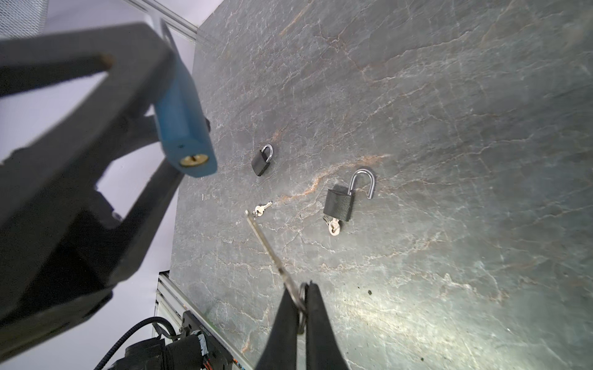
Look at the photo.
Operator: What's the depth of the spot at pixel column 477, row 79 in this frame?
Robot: Looks like 17.5 cm.
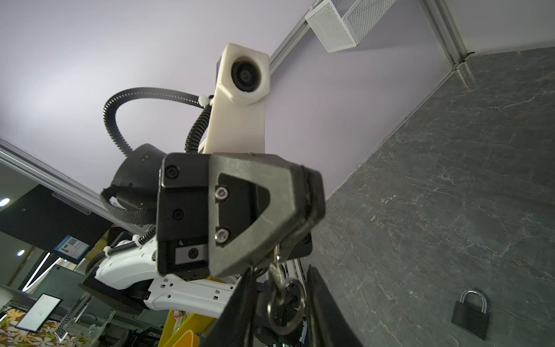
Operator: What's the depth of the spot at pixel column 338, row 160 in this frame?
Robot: Looks like 63.8 cm.
